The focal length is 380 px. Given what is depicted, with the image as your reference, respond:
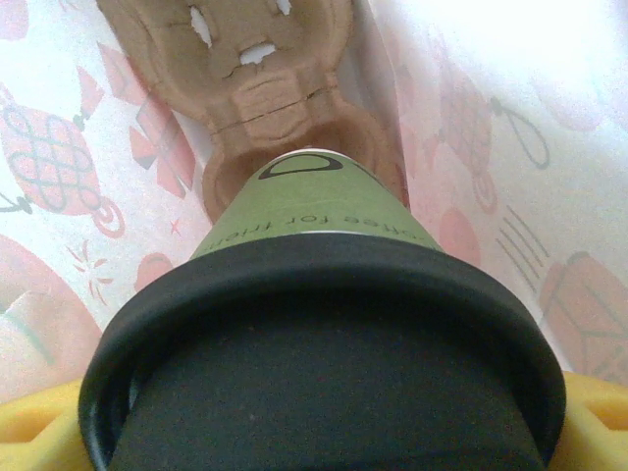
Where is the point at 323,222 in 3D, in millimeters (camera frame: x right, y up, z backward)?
(1, 2, -67)

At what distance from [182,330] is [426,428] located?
3.8cm

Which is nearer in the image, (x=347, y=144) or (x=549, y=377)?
(x=549, y=377)

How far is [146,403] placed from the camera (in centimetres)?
6.0

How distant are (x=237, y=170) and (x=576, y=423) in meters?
0.133

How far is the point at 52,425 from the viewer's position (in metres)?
0.063

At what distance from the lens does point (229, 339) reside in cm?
5.6

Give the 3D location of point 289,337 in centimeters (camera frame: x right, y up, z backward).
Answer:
(-0.4, -1.4, -5.4)

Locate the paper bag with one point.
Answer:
(69, 137)

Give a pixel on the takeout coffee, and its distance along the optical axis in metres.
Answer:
(324, 295), 0.058 metres

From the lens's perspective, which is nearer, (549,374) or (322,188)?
(549,374)

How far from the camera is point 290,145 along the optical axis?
0.151 meters

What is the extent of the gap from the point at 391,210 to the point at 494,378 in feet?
0.124

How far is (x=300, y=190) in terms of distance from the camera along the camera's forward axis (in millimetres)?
86

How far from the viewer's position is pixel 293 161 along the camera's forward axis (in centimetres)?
12.1

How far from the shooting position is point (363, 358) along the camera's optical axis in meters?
0.051

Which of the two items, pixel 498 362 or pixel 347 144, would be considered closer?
pixel 498 362

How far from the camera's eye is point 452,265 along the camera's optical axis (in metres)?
0.058

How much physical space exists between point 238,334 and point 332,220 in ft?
0.082

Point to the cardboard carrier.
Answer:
(266, 109)
